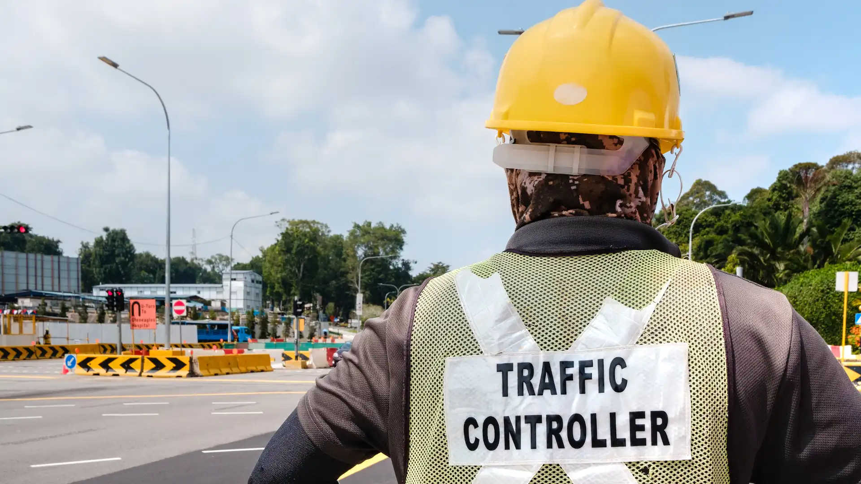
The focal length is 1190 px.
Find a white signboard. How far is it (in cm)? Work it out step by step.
Pixel: (570, 407)
Opposite edges: (446, 412), (689, 399)
Size in the image = √((689 - 446)² + (412 - 399)²) = 243 px
Actual size ≈ 28.2 cm
Distance = focal length × actual size / size in the image = 1190 × 28.2 / 243 = 138.1 cm
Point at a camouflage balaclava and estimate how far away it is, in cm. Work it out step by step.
Pixel: (586, 187)
Opposite edges: (509, 189), (660, 179)
Size in the image = √((660 - 509)² + (189 - 179)²) = 151 px
Actual size ≈ 18.0 cm
Distance = focal length × actual size / size in the image = 1190 × 18.0 / 151 = 141.9 cm
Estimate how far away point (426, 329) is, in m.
1.394
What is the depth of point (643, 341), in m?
1.376
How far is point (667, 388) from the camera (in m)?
1.371
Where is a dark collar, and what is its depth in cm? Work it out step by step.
Pixel: (586, 237)
Opposite edges: (509, 239), (678, 247)
Size in the image = √((678 - 509)² + (247 - 239)²) = 169 px
Actual size ≈ 19.9 cm
Distance = focal length × actual size / size in the image = 1190 × 19.9 / 169 = 140.1 cm
